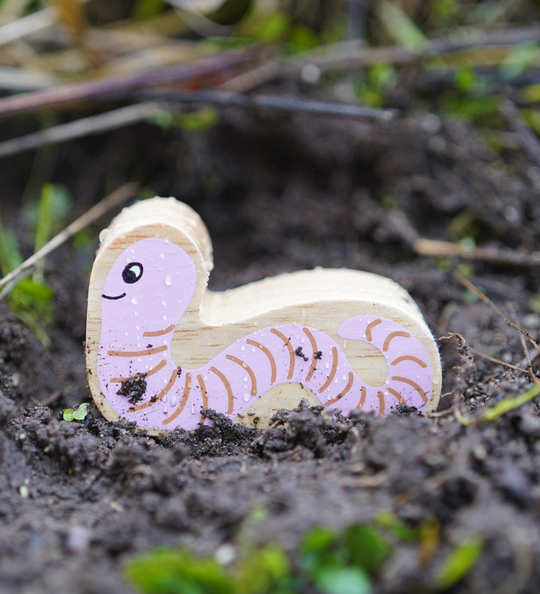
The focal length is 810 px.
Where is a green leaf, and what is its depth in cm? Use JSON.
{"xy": [51, 212], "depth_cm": 26.3}
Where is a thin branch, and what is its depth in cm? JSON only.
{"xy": [269, 103], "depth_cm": 23.4}
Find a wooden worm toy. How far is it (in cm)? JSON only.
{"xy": [240, 333], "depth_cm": 17.5}
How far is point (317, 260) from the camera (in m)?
0.250
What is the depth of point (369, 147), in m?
0.262
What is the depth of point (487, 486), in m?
0.136
